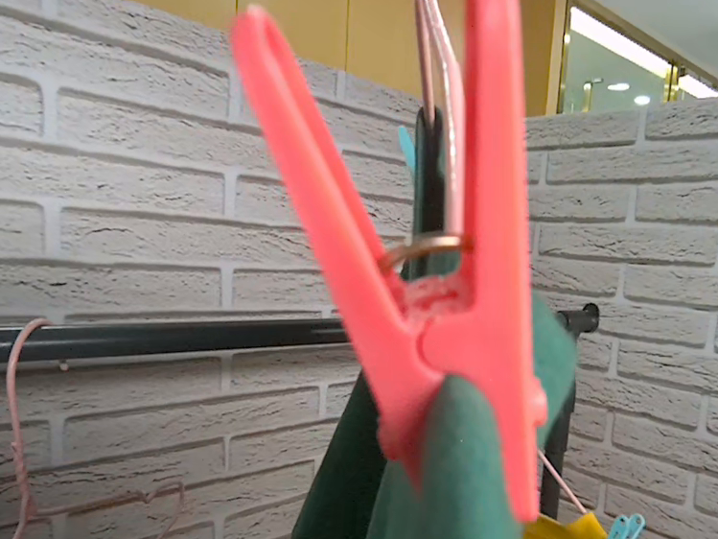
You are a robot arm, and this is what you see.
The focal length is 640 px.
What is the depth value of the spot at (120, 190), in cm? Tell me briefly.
The estimated depth of the spot at (120, 190) from the camera is 66.3 cm.
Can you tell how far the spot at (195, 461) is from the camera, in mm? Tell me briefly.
The z-distance from the camera to the spot at (195, 461) is 737 mm.
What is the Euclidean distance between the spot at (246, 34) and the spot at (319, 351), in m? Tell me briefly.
The Euclidean distance from the spot at (246, 34) to the spot at (319, 351) measures 0.757 m.
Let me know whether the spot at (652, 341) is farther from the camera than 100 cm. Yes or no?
no
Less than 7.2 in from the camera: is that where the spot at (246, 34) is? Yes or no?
yes
